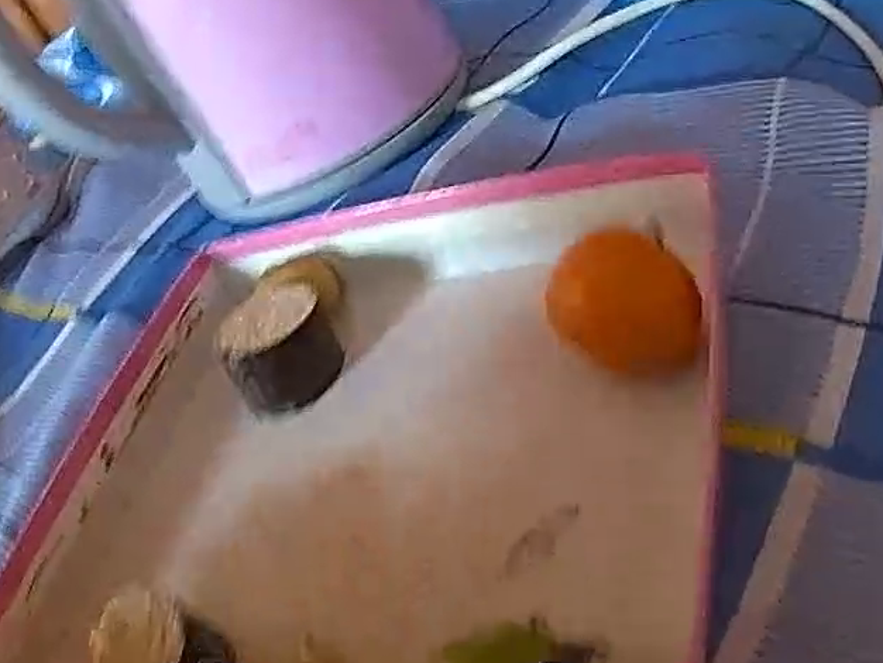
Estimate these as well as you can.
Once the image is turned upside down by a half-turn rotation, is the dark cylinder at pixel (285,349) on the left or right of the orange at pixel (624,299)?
right
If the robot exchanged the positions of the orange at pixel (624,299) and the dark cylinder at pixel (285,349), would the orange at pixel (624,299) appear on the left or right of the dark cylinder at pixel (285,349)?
left
